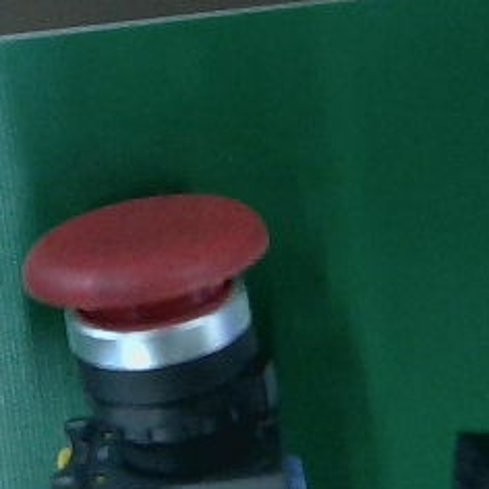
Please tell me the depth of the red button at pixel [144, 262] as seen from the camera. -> 15.6 cm
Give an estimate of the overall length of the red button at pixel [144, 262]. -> 4.1 cm
